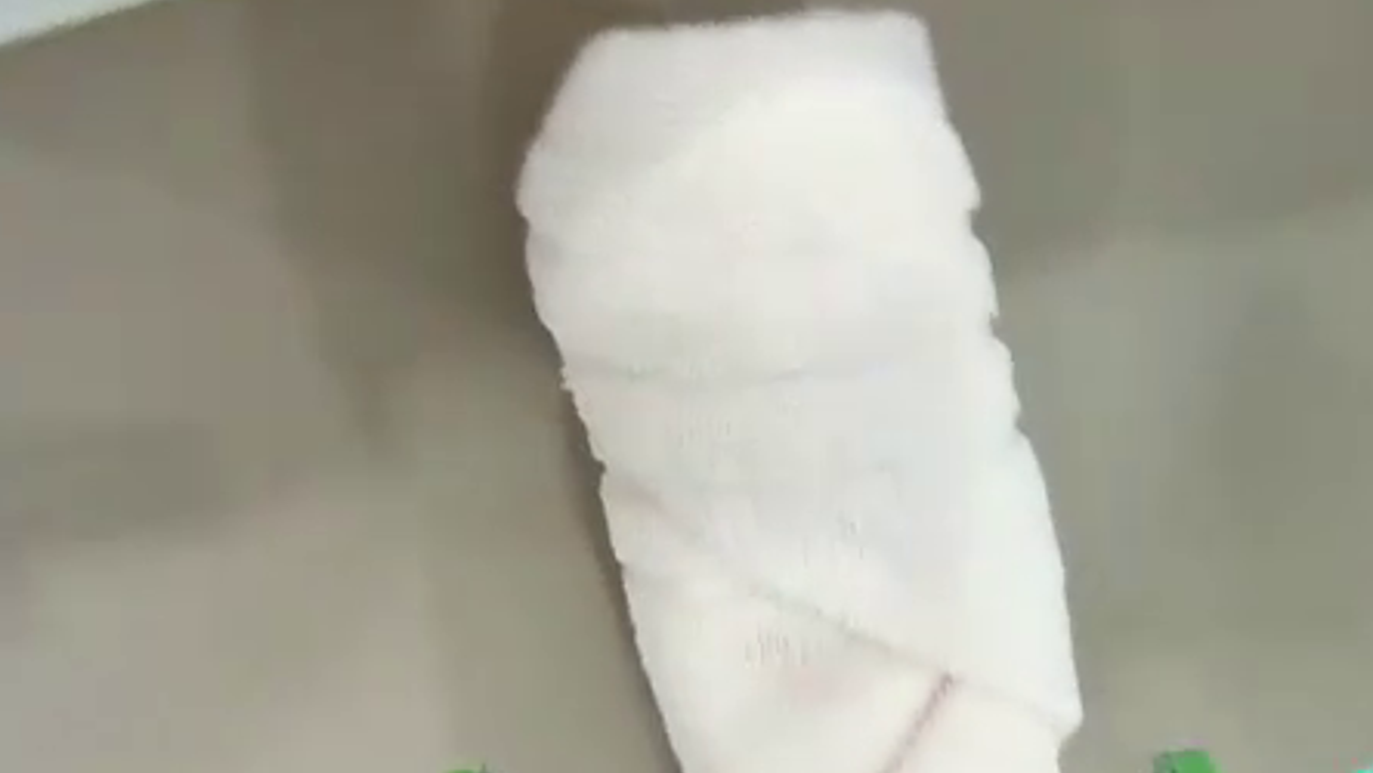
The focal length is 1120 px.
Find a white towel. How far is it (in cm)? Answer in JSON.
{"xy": [762, 273], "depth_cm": 16.8}
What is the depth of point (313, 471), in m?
0.199
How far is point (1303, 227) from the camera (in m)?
0.316
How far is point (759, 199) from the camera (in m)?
0.164
